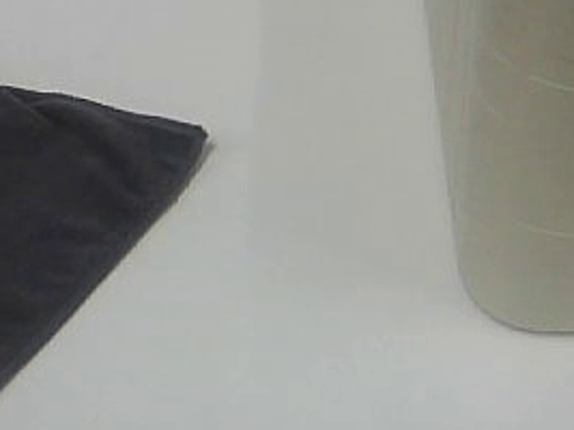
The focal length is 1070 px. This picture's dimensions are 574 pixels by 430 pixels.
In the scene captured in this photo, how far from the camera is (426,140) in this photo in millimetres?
551

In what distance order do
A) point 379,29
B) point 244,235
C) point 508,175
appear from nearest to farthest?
point 508,175 → point 244,235 → point 379,29

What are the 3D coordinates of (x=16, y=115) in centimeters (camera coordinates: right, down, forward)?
(-13.9, -5.2, 54.8)

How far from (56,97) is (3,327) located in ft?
0.49

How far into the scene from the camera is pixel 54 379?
0.45 meters

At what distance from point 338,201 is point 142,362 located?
0.427 ft

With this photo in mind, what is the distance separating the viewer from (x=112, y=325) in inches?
18.43

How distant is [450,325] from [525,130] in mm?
121

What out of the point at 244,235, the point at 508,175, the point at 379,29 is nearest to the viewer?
the point at 508,175

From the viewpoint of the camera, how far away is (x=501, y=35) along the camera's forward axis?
14.00 inches

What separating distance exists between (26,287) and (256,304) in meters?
0.10

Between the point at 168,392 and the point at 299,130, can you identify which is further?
the point at 299,130

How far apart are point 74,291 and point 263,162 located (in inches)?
4.77

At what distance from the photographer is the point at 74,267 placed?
488mm

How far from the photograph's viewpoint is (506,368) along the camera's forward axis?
1.488ft

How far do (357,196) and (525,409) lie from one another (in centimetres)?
13.6

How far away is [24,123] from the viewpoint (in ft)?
1.79

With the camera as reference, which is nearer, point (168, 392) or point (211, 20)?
point (168, 392)

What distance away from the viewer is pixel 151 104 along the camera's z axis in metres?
0.57

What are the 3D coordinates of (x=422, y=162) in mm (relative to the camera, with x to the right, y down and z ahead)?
(66, -25, 541)

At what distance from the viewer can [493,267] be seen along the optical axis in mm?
442

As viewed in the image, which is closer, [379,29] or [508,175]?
[508,175]

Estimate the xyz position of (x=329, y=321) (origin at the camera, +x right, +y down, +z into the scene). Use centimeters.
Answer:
(1.9, 4.7, 47.0)
